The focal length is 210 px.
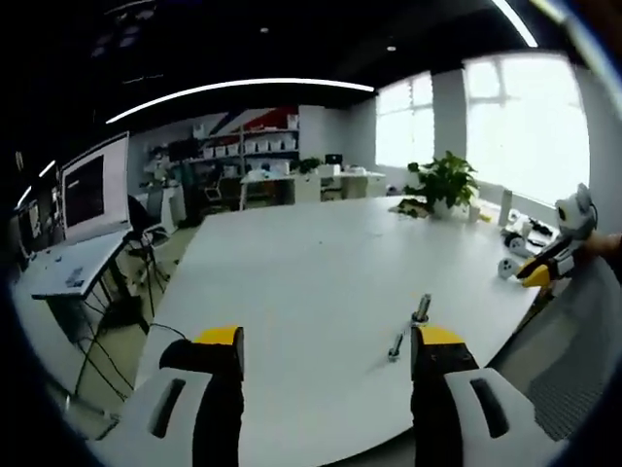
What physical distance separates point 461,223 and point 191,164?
19.219ft

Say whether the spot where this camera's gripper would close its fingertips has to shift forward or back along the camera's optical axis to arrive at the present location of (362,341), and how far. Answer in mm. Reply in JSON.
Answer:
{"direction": "forward", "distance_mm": 189}

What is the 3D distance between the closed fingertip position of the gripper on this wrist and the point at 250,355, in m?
0.245

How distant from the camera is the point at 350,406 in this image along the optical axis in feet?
0.665

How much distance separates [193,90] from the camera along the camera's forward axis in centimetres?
294.9

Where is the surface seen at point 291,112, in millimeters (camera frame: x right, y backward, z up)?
(-960, -5125, 3613)

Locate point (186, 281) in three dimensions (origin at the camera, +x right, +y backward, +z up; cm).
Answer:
(-38.1, -46.5, -12.3)

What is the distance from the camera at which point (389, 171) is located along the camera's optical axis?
4.145 m

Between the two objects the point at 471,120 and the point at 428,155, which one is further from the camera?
the point at 428,155

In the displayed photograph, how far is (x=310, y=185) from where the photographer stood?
3.153 metres

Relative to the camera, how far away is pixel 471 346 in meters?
0.259

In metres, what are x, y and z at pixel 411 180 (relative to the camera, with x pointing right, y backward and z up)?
(1.643, -3.520, 1.064)

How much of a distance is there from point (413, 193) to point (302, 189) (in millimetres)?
2366

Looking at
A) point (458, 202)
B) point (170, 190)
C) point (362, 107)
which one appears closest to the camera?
point (458, 202)

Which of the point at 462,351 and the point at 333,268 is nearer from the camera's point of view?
the point at 462,351

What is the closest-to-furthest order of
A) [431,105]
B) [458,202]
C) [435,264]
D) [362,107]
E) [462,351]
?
[462,351]
[435,264]
[458,202]
[431,105]
[362,107]

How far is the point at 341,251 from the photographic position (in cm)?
64.0

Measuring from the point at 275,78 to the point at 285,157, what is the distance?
2.303 meters

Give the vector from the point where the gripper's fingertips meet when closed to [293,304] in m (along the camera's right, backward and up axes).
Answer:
(-0.063, -0.288, -0.090)

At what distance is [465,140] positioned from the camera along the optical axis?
2.136 m

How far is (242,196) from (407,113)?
3.433m

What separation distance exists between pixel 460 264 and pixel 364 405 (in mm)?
515

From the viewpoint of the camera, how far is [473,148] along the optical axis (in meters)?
2.058

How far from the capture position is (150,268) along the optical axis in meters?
1.856

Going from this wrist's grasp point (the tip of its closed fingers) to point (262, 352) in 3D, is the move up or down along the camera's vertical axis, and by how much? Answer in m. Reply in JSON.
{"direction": "down", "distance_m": 0.140}

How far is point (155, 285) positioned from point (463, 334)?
8.382ft

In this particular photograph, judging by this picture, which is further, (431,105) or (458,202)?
(431,105)
